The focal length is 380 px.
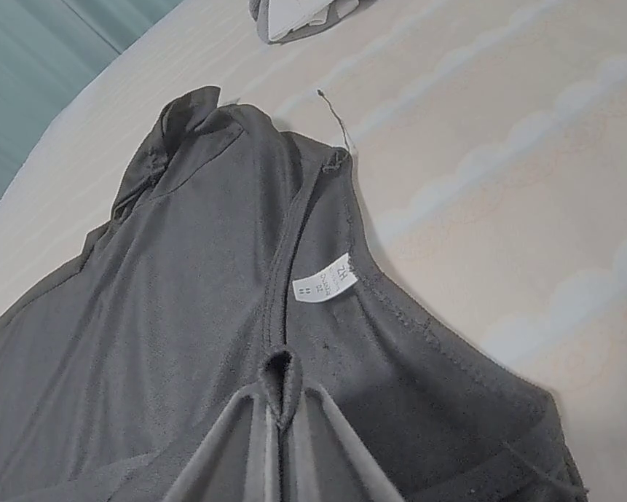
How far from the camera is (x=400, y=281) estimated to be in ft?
0.55

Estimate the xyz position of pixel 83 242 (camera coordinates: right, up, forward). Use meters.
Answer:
(-0.254, 0.002, 0.375)

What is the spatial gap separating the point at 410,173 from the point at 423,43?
0.12 m

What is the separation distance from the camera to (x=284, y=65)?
1.077 ft

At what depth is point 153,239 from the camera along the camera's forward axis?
0.28 meters

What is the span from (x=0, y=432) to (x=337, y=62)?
454 millimetres

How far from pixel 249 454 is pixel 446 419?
0.259 feet

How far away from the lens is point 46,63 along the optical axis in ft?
4.46

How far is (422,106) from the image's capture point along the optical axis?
20.9 cm

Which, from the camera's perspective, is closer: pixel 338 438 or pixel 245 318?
pixel 338 438

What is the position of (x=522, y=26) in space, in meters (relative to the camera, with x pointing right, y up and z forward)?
(0.133, 0.131, 0.193)

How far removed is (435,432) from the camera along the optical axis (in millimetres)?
121

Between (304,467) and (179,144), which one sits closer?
(304,467)

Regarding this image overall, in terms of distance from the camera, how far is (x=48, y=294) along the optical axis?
14.14 inches

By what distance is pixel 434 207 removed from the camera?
0.573 ft

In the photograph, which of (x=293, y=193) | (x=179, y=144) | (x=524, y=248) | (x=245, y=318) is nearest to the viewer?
(x=524, y=248)

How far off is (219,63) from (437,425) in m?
0.46

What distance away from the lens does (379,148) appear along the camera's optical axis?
212mm

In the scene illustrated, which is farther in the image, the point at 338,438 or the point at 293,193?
the point at 293,193

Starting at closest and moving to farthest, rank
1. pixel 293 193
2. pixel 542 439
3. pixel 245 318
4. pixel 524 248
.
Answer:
1. pixel 542 439
2. pixel 524 248
3. pixel 245 318
4. pixel 293 193

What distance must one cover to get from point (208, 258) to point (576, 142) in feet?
0.69

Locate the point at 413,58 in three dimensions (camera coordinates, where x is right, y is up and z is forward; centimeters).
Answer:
(7.2, 12.8, 23.5)

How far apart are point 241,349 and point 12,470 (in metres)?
0.25
